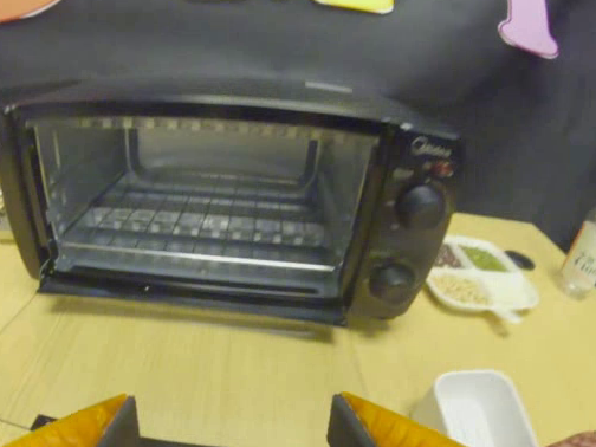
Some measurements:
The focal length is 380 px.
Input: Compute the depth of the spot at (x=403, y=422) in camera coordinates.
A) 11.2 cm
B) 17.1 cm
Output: A
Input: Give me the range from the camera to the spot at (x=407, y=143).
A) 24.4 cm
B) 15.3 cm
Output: A
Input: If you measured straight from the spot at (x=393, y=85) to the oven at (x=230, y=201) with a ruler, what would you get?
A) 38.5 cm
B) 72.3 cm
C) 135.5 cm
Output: A
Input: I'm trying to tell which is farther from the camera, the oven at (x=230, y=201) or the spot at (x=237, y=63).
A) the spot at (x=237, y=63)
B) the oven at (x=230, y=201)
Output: A
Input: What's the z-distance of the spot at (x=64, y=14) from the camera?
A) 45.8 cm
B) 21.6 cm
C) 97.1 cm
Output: A
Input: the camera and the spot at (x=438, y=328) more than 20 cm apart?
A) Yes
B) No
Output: A
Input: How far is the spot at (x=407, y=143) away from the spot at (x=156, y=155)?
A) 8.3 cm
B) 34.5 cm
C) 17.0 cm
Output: B
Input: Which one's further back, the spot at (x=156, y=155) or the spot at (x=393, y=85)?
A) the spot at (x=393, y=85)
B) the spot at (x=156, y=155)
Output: A
